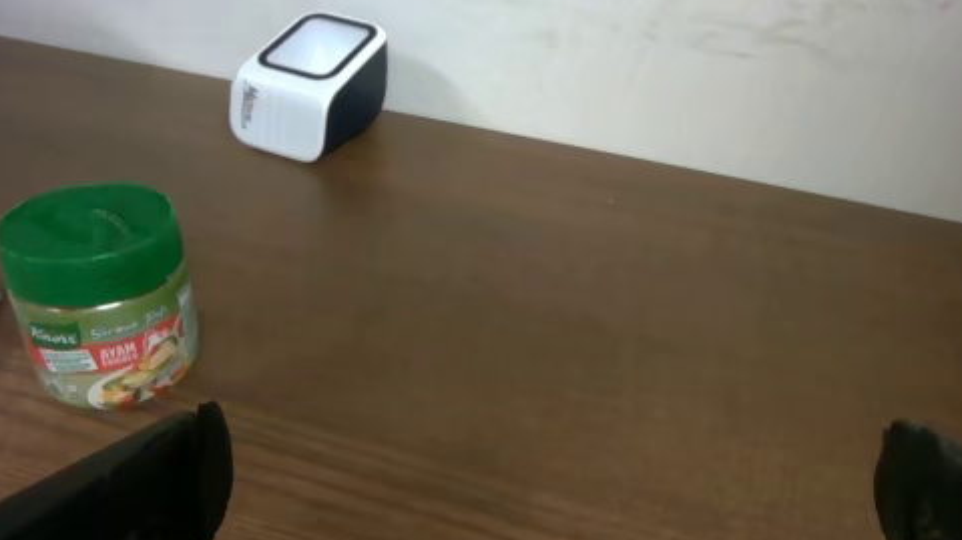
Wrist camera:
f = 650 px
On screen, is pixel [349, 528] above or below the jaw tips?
below
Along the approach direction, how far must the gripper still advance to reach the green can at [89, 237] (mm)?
roughly 166 mm
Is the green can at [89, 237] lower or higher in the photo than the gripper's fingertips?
higher
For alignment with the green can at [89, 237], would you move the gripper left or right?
left
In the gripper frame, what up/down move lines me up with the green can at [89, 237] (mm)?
down by 48 mm
